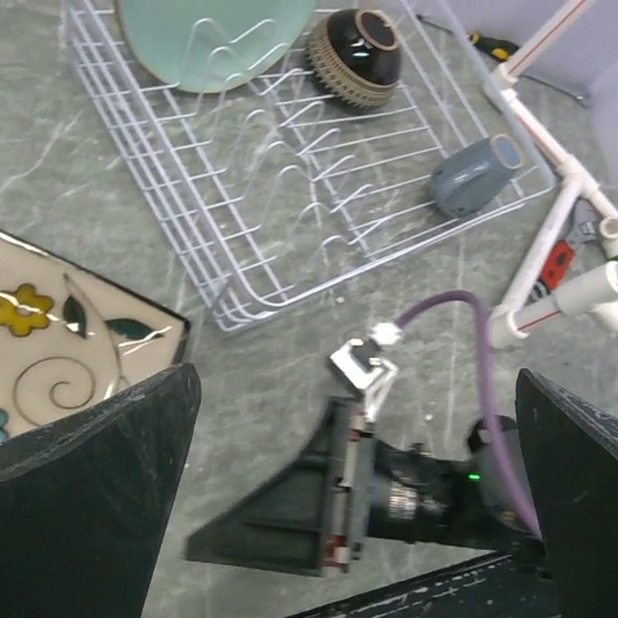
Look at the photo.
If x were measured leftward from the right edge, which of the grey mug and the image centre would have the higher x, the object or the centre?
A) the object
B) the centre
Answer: B
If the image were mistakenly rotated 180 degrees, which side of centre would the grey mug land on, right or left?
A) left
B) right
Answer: A
